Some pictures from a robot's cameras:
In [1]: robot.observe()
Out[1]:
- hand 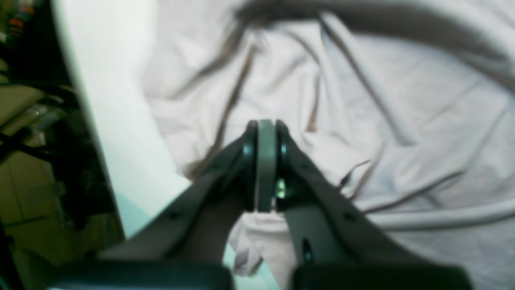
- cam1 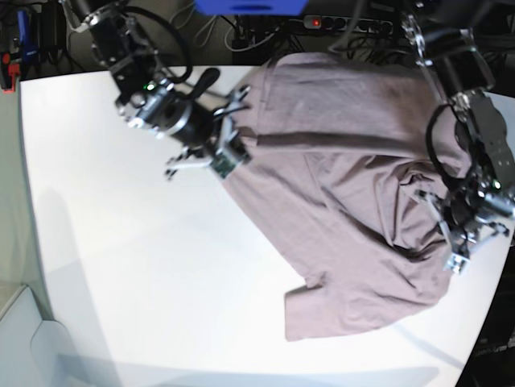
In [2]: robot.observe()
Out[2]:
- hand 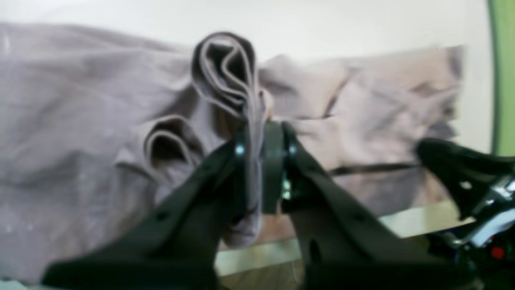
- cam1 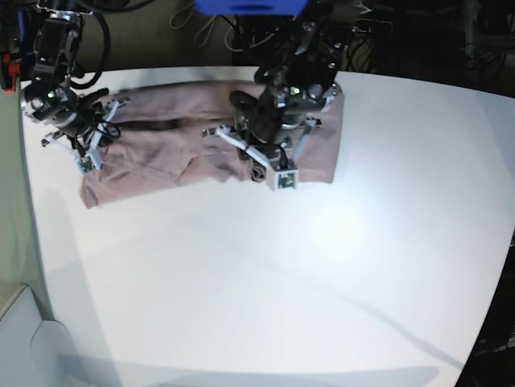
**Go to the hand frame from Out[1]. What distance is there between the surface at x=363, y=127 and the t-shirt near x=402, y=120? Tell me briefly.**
Looks like 32 mm.

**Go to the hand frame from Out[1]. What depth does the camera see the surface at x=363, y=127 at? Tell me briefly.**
Close to 205 mm.

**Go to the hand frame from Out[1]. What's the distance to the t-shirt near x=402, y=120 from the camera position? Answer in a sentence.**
It's 195 mm away.

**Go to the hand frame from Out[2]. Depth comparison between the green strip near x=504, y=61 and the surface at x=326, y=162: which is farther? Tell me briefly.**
The green strip near x=504, y=61, I'd say.

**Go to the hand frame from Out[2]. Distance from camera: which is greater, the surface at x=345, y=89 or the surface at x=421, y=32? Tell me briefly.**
Looks like the surface at x=421, y=32.

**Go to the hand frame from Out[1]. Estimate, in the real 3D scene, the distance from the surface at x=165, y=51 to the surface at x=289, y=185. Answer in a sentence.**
They're about 250 mm apart.

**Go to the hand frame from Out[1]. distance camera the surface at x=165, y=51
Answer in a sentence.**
That's 263 mm.

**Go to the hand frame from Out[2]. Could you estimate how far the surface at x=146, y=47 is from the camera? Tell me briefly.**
Depth: 152 mm.

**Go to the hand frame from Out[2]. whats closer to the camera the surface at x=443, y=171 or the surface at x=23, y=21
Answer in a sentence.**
It's the surface at x=23, y=21.

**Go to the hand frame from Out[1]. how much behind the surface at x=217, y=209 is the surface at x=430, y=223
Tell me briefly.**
Approximately 121 mm.

